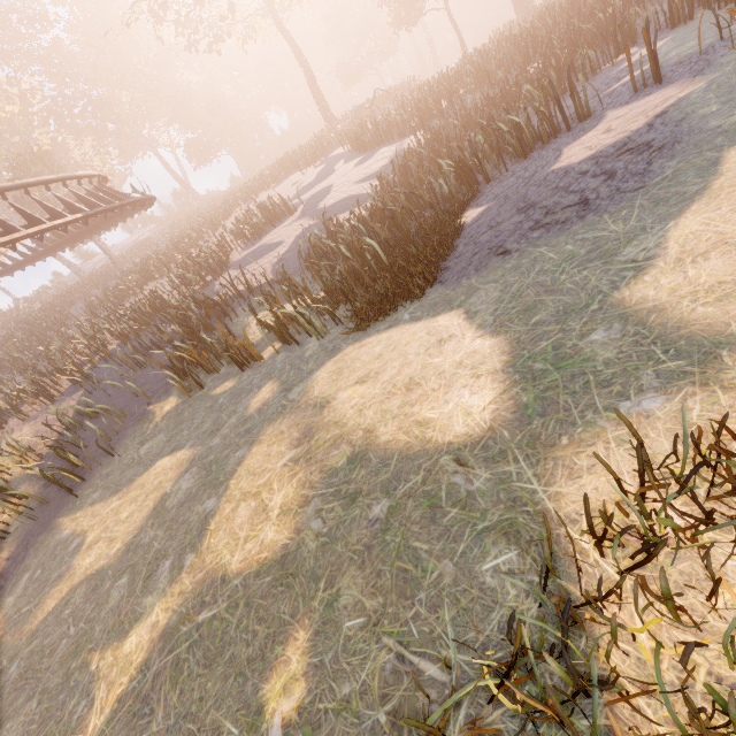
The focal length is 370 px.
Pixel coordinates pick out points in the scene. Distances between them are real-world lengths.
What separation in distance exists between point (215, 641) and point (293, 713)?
1.16 metres

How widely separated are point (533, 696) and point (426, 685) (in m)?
0.65

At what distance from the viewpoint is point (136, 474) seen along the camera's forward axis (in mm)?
7875

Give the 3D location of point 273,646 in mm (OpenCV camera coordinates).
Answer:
(-697, 2048, 2703)

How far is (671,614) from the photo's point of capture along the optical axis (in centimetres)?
153

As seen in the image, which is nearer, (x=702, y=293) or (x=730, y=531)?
(x=730, y=531)

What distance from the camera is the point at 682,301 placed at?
293 centimetres

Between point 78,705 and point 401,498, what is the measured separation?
12.0ft

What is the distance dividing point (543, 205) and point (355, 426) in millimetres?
4951

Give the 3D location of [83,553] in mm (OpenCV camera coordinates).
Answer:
(-4864, 3174, 6289)

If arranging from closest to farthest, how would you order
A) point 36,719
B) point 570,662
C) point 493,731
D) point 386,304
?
point 570,662
point 493,731
point 36,719
point 386,304

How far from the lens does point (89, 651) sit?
4.01 metres

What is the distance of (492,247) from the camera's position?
238 inches

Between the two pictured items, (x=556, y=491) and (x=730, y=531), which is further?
(x=556, y=491)

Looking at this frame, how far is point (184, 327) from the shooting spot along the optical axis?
1145cm

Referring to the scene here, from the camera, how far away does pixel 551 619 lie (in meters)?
1.88

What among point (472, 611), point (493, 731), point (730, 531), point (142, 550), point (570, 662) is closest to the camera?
point (570, 662)

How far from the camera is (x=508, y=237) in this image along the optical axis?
5984 mm

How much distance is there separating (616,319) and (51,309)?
46.7 m

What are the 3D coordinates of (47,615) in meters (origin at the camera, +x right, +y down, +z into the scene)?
(-4.59, 3.55, 5.27)

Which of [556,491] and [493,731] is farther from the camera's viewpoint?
[556,491]

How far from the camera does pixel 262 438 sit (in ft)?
18.4

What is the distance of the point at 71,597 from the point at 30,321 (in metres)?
41.3
